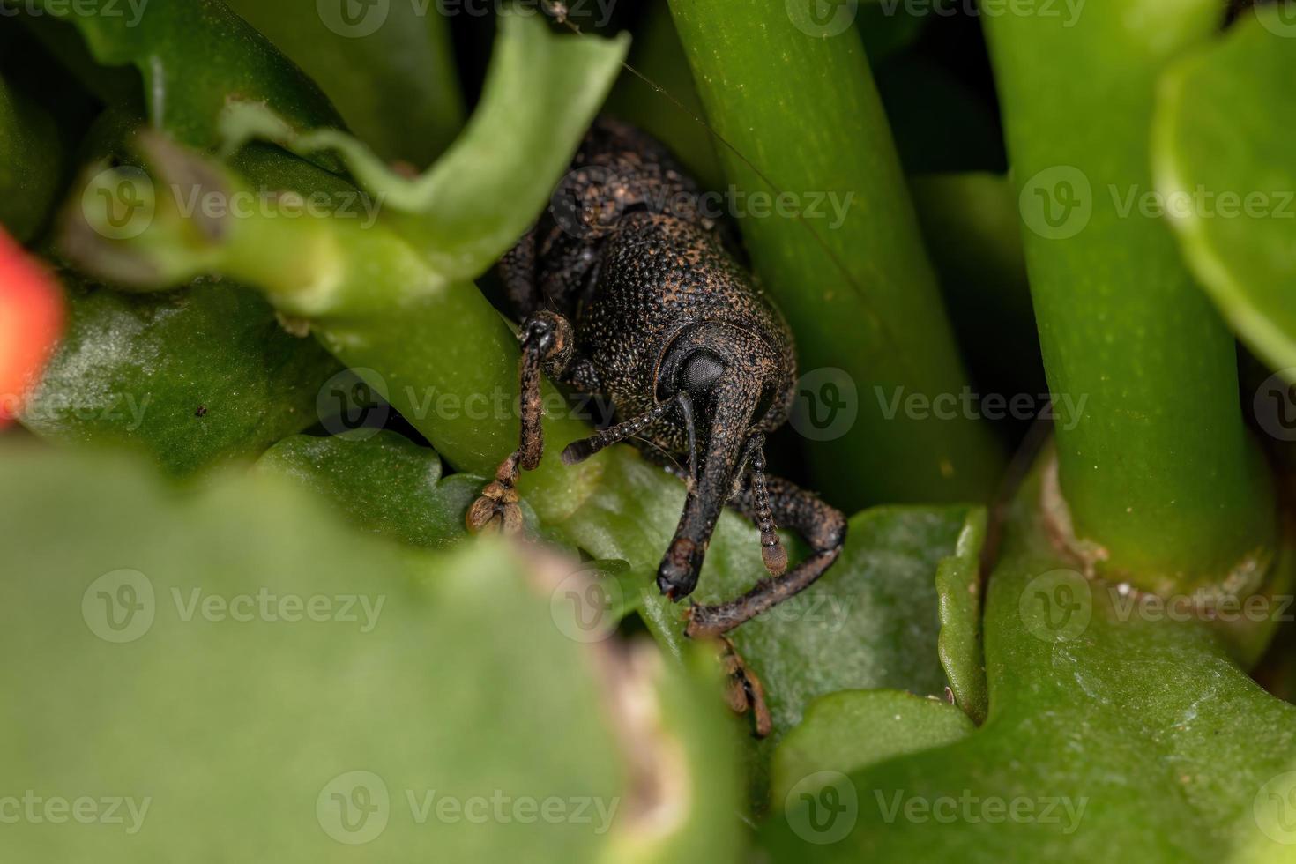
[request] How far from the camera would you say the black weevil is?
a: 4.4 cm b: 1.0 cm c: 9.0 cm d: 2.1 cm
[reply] a
